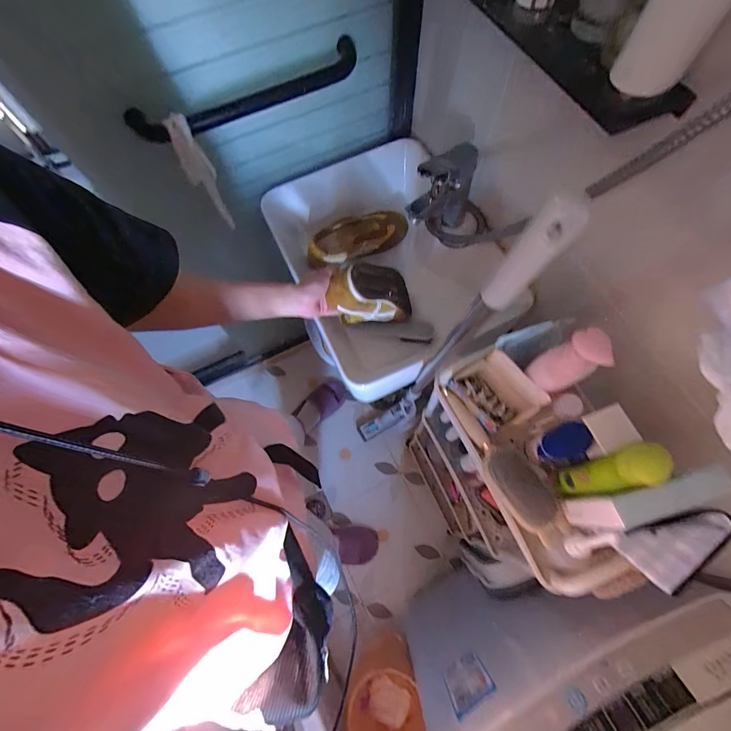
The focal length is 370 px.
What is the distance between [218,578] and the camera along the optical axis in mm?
284

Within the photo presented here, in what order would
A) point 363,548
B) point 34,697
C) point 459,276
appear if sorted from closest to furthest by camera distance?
point 34,697
point 459,276
point 363,548

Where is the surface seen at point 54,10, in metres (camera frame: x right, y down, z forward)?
(-0.319, -0.364, 0.375)

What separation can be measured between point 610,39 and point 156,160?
545 mm

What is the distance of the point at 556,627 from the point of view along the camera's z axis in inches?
20.34

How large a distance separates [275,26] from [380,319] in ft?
1.282

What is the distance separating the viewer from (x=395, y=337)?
662 mm

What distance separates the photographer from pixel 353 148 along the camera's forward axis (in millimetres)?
637

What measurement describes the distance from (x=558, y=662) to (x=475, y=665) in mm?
141

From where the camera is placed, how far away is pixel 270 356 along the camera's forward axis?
121.6 centimetres

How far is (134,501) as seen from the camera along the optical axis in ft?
0.840

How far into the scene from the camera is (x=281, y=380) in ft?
3.992

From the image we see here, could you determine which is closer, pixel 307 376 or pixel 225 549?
pixel 225 549

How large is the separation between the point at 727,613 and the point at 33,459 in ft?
2.281

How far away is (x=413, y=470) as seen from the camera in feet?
3.714

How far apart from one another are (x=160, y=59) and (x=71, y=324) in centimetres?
38.7

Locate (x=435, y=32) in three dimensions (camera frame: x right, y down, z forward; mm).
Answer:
(76, -363, 398)

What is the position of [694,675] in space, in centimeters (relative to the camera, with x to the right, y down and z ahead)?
(36.6, 34.5, 40.7)

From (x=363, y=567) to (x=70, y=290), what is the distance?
1.143 metres

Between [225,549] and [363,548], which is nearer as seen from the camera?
[225,549]

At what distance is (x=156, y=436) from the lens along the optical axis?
0.269 meters

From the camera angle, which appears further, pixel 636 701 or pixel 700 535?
pixel 636 701

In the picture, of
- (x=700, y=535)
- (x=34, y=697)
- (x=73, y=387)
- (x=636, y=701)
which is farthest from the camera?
(x=636, y=701)
